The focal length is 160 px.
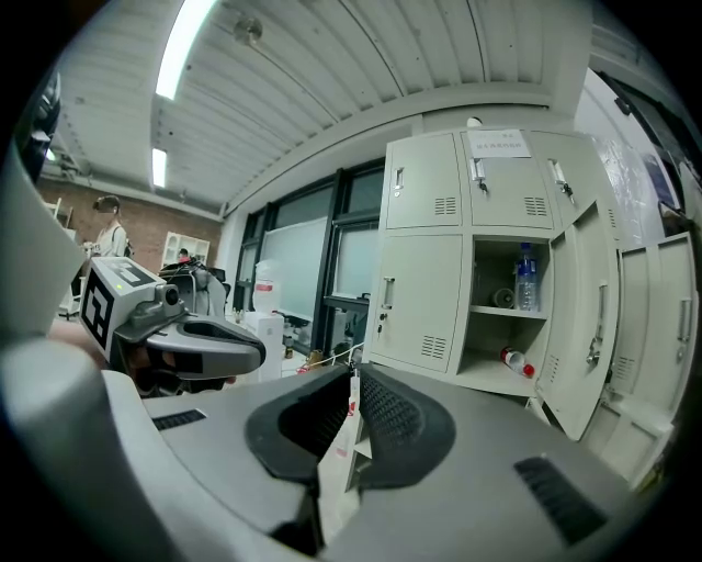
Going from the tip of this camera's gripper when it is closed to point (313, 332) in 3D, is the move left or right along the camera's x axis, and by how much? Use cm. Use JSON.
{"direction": "left", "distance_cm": 42.9}

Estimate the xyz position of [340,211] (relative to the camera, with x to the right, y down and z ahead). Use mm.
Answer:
(-153, -843, 1832)

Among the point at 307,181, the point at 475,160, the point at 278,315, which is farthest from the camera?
the point at 307,181

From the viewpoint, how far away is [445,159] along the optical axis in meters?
0.490

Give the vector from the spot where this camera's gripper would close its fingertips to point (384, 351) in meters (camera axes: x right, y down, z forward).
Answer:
(0.114, 0.184, 0.444)

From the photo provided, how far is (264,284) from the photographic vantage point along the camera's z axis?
4.813 ft

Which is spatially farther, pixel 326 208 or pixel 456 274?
pixel 326 208

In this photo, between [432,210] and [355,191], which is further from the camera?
[355,191]

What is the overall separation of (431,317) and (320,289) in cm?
137.6

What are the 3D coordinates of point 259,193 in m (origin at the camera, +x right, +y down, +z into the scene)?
(-1.693, -1.618, 2.532)

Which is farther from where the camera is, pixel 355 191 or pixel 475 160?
pixel 355 191

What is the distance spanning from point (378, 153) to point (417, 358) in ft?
6.304

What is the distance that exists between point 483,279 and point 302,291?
1.883 m

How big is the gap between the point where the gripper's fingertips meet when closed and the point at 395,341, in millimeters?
474

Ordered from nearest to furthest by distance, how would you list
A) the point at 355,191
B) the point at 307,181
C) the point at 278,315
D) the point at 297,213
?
the point at 278,315 → the point at 355,191 → the point at 307,181 → the point at 297,213

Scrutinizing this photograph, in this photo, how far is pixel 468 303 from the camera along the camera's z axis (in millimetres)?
424

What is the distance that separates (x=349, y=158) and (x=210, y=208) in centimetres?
406.5

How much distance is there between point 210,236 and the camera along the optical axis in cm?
341.9

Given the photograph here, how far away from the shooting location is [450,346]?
17.22 inches

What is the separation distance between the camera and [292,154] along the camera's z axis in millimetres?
1897

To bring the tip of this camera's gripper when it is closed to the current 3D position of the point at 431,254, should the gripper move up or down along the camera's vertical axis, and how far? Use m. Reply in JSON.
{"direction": "up", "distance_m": 0.149}

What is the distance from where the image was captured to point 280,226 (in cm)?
267.2

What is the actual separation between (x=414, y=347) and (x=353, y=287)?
116.0cm

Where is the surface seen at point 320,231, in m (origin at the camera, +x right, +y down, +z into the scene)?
(-0.408, -0.654, 1.981)

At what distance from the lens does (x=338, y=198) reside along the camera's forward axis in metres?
1.797

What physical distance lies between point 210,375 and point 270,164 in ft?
10.176

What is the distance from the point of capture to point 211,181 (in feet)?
8.140
